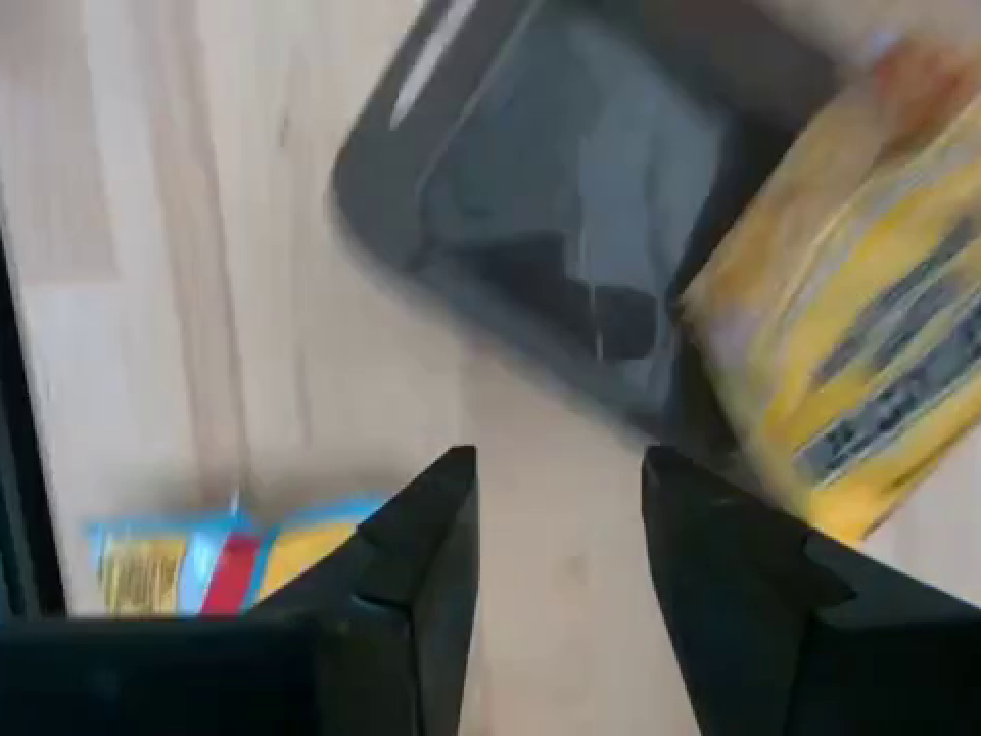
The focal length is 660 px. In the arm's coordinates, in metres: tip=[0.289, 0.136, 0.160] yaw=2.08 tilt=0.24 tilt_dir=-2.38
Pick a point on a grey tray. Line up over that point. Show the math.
Grey tray: pixel (554, 205)
Going straight down, the gripper lands at: (560, 360)
Error right in the image ~ -0.003 m
Error up in the image ~ 0.062 m
Image right, in the arm's axes = (cos(yaw), sin(yaw)) = (cos(2.08), sin(2.08)) = (-0.487, 0.873)
Image up, in the arm's axes = (-sin(yaw), cos(yaw)) = (-0.873, -0.487)
Move = error right * image right + error up * image up = -0.003 * (-0.487, 0.873) + 0.062 * (-0.873, -0.487) = (-0.053, -0.033) m
Target = tip + move = (0.289, 0.136) + (-0.053, -0.033) = (0.236, 0.103) m
Distance to move = sqrt((-0.053)**2 + (-0.033)**2) = 0.062 m
Lined up before the move (within 0.02 m)? 0.062 >= 0.02, so no
